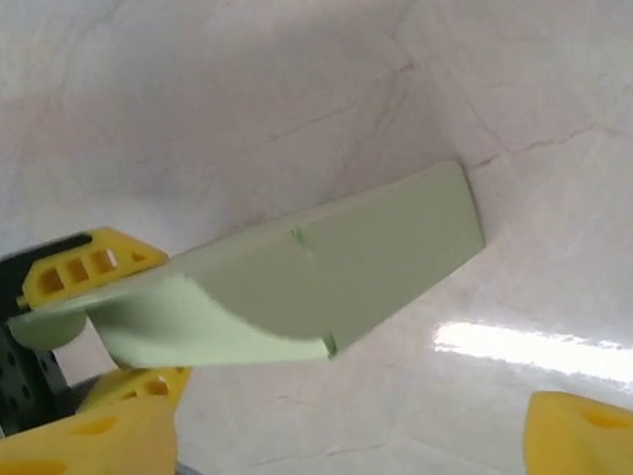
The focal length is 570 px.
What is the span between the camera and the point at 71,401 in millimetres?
277

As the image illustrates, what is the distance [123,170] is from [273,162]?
167mm

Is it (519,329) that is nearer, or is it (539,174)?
(539,174)

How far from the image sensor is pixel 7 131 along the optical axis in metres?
0.58

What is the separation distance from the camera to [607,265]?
20.9 centimetres

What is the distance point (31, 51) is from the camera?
50.0 centimetres

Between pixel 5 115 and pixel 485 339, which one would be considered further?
pixel 5 115

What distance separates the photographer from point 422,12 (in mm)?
236

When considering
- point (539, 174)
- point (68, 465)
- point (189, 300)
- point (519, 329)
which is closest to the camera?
point (68, 465)

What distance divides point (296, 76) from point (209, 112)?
7.8 centimetres

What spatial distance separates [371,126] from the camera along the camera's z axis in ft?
0.88

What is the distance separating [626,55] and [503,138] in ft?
0.18

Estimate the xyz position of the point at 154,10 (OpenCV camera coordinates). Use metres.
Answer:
(-0.105, -0.147, 0.364)

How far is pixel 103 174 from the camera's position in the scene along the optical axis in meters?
0.46

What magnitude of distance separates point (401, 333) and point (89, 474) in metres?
0.23

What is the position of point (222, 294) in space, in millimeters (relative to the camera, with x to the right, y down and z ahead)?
(-24, 14, 147)

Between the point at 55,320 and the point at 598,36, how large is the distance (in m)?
0.27

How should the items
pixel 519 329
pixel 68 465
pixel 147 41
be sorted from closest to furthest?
pixel 68 465 → pixel 519 329 → pixel 147 41

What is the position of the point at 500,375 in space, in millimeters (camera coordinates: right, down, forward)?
(82, 61, 252)

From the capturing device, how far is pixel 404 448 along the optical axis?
30.2 cm

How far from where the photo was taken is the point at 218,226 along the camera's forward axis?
369 mm

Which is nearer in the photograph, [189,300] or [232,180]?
[189,300]

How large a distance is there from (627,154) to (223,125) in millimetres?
226
